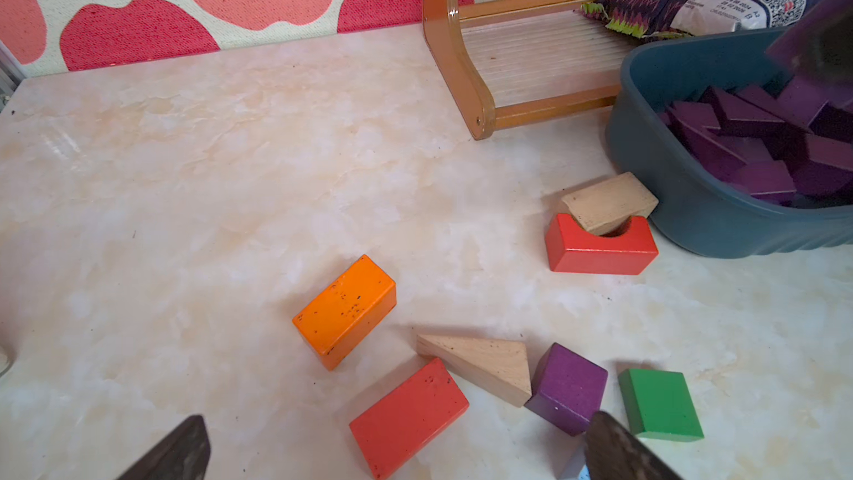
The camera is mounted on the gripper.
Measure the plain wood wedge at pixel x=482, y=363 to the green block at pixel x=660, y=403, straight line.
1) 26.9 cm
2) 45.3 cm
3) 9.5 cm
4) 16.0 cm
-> 3
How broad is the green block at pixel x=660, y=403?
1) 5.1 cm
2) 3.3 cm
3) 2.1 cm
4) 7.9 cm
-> 2
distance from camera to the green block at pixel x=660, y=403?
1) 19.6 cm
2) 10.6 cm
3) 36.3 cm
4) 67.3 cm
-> 1
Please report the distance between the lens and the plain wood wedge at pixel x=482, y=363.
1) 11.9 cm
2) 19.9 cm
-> 2
